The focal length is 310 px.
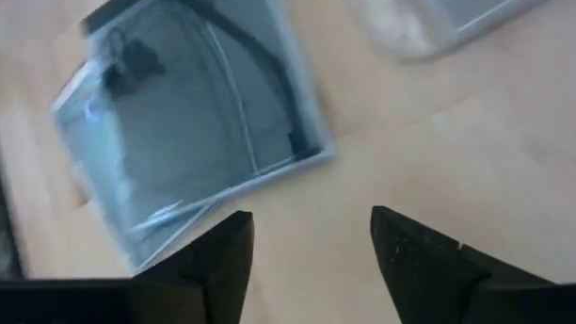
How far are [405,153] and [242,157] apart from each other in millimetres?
81

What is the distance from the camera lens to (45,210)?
22.7cm

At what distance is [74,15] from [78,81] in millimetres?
58

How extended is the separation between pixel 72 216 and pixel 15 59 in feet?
0.511

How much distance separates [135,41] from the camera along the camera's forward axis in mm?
189

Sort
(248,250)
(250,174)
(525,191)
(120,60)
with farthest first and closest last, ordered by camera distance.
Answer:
(120,60), (250,174), (525,191), (248,250)

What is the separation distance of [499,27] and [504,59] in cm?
1.4

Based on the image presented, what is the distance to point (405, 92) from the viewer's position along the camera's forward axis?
143 millimetres

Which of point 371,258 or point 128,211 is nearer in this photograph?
point 371,258

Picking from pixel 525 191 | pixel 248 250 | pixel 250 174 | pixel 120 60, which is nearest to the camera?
pixel 248 250

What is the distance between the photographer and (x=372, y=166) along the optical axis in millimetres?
145

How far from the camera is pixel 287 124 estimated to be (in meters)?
0.156

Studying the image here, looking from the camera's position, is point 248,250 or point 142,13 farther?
point 142,13

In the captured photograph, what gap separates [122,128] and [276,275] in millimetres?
131

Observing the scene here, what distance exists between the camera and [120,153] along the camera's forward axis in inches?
7.50

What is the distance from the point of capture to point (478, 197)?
0.129 metres

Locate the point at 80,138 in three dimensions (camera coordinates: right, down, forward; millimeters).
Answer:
(-146, -16, 211)

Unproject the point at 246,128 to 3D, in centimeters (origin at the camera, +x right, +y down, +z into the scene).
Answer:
(-2.2, -1.8, 16.2)

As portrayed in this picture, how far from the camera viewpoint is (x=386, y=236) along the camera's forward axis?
93 millimetres

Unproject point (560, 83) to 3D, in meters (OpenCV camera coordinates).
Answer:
(0.109, -0.031, 0.122)

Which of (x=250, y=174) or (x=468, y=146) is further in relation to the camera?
(x=250, y=174)

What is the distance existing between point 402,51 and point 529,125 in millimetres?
62

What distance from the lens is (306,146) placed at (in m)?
0.153
